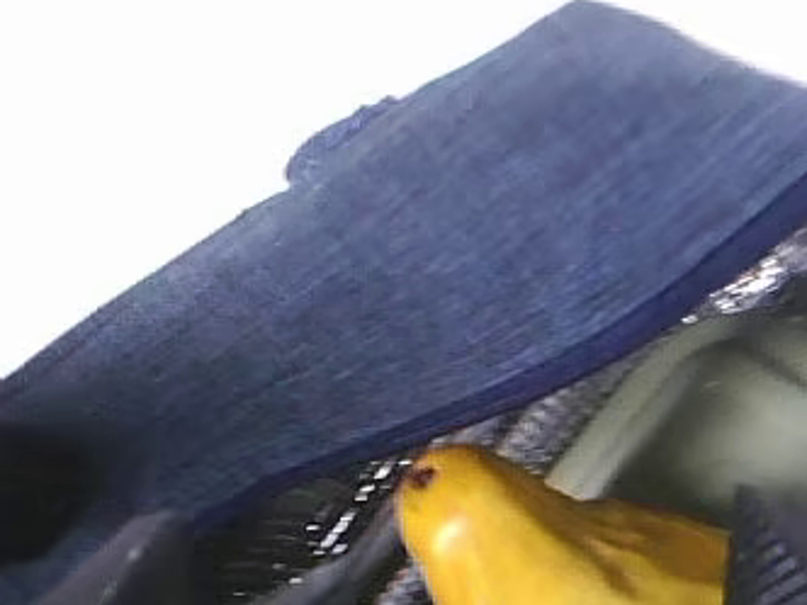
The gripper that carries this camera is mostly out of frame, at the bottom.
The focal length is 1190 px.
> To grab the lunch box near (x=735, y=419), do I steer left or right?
right
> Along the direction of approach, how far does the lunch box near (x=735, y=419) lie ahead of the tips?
15.7 cm
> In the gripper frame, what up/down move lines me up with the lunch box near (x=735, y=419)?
6.6 cm down
